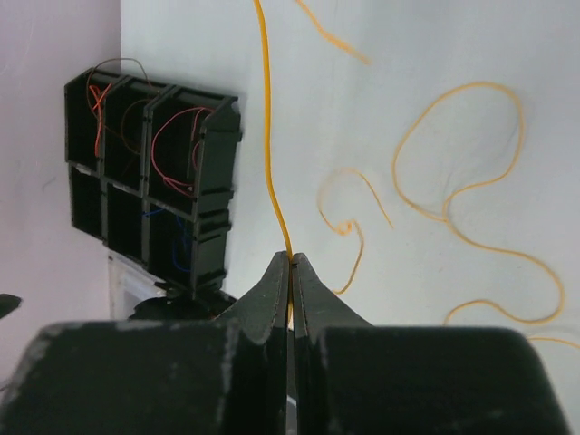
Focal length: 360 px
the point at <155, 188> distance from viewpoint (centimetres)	55
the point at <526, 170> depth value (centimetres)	34
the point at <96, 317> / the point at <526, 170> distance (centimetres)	91
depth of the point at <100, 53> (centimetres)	66
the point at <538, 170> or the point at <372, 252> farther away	point at <372, 252>
